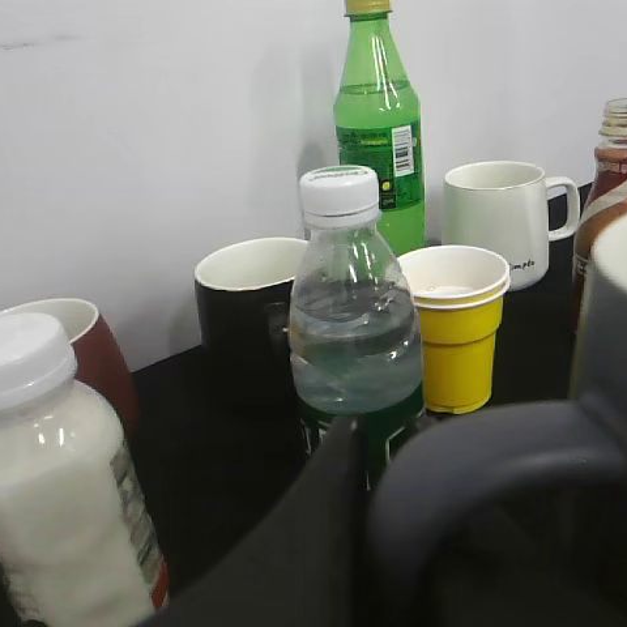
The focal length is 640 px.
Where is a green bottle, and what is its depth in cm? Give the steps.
Position in the image: (378, 105)
Endpoints: (338, 129), (420, 124)
Apparent span = √((420 - 338)² + (129 - 124)²) = 82 px
Real span ≈ 5.6 cm
Distance from the camera = focal length · real span / apparent span = 640 · 5.6 / 82 = 43.7 cm
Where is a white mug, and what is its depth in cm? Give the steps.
Position in the image: (494, 199)
Endpoints: (450, 172), (550, 240)
Apparent span = √((550 - 450)² + (240 - 172)²) = 121 px
Real span ≈ 10.1 cm
Distance from the camera = focal length · real span / apparent span = 640 · 10.1 / 121 = 53.4 cm
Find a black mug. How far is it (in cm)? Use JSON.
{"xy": [254, 325], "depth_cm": 36.9}
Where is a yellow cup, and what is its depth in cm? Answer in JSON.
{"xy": [460, 284], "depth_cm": 40.3}
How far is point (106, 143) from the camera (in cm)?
40.7
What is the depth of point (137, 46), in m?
0.403
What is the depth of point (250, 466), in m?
0.349
